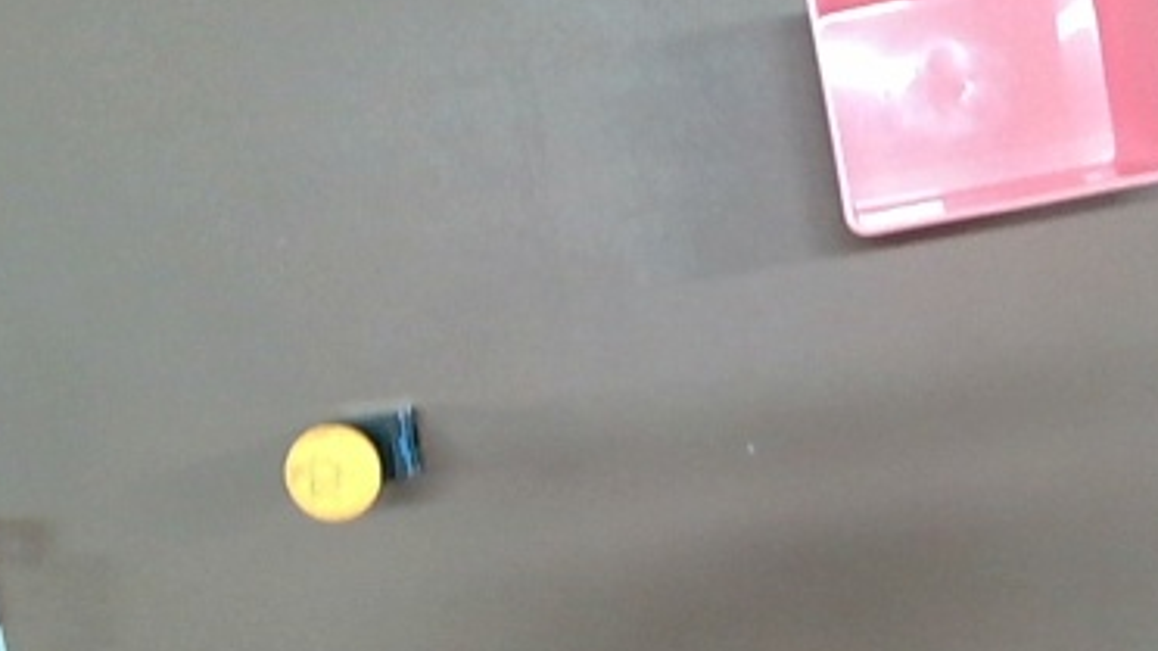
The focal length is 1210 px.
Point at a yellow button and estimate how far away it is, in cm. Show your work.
Pixel: (334, 471)
Edge pixels: (284, 473), (381, 473)
Size in pixels = 381 - 284 = 97 px
Physical size ≈ 3.9 cm
Distance from the camera = focal length · physical size / size in pixels = 1210 · 3.9 / 97 = 48.6 cm
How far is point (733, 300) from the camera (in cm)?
55.9
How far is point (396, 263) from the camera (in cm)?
55.7
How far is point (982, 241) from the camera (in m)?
0.557
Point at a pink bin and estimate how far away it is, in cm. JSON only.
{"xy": [997, 66], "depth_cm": 54.9}
